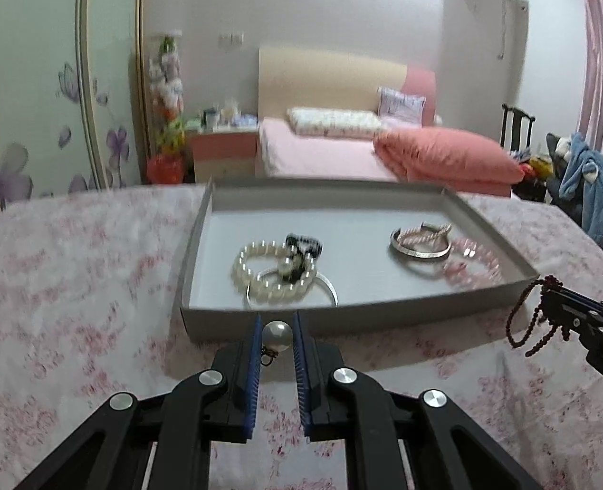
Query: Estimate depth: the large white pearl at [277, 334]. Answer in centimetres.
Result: approximately 11.6cm
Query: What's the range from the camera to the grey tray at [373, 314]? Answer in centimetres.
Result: approximately 19.1cm
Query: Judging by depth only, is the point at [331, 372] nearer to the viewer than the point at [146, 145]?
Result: yes
